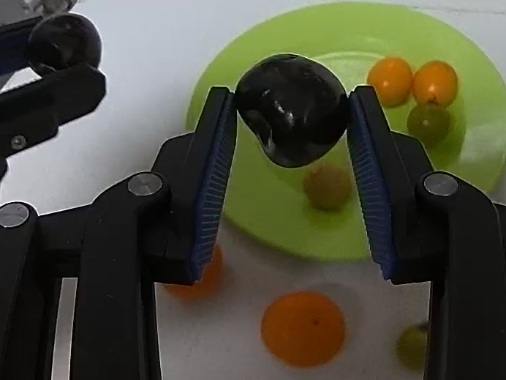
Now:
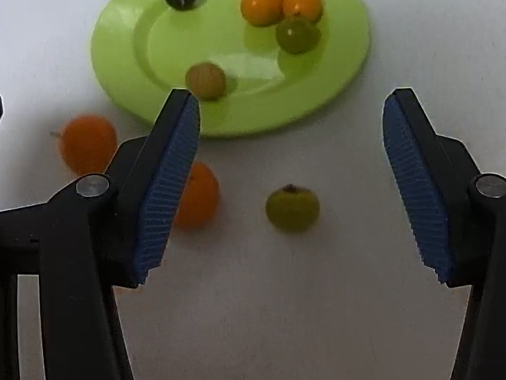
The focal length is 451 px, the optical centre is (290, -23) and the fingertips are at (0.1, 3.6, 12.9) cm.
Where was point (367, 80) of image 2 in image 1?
out of view
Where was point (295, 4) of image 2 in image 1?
[430, 86]
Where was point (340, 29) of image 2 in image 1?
[478, 116]
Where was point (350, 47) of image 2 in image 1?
[491, 140]
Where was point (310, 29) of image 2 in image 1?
[444, 115]
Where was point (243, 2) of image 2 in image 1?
[370, 81]
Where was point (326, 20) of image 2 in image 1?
[461, 102]
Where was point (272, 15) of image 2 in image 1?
[401, 93]
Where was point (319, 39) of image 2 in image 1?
[452, 126]
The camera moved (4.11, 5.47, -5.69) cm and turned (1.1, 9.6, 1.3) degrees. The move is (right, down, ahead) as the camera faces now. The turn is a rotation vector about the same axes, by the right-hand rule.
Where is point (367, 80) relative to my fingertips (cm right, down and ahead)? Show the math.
In image 1: out of view, so can't triangulate
Depth ≈ 32.0 cm
Right of the camera ≈ 5.6 cm
Down from the camera ≈ 7.5 cm
From the fingertips = (right, down, depth) - fingertips = (5.6, 7.5, 32.0) - (0.1, 3.6, 12.9) = (5.5, 3.9, 19.1) cm
Between the fingers? no
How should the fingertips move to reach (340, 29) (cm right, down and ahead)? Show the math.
In image 1: (478, 116)
Lens distortion: too large to triangulate
Depth ≈ 34.4 cm
Right of the camera = (x - centre x) * depth / focal length = (340 - 290) * 34.4 / 451 = 3.8 cm
Down from the camera = (y - centre y) * depth / focal length = (29 - (-23)) * 34.4 / 451 = 4.0 cm
From the fingertips = (right, down, depth) - fingertips = (3.8, 4.0, 34.4) - (0.1, 3.6, 12.9) = (3.7, 0.4, 21.5) cm
Between the fingers? no
